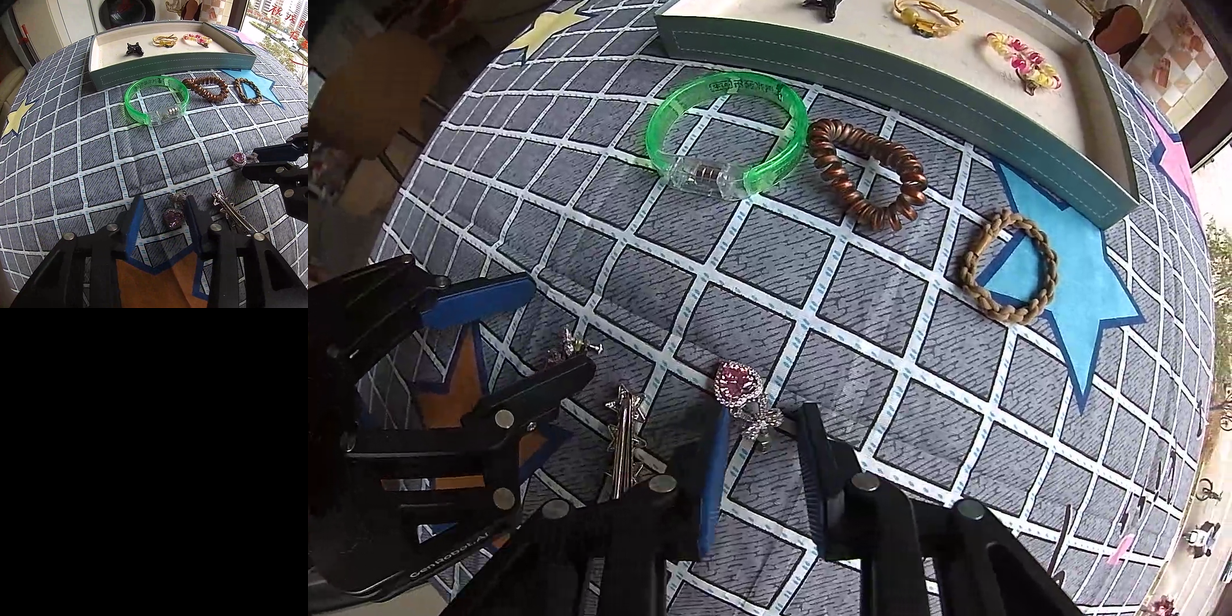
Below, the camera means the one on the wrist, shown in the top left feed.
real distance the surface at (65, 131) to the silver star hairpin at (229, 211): 8.1 inches
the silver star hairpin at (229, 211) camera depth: 4.4 inches
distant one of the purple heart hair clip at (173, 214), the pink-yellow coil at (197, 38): the pink-yellow coil
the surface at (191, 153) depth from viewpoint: 5.5 inches
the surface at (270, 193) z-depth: 4.6 inches
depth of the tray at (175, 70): 7.6 inches
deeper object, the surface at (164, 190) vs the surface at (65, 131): the surface at (65, 131)
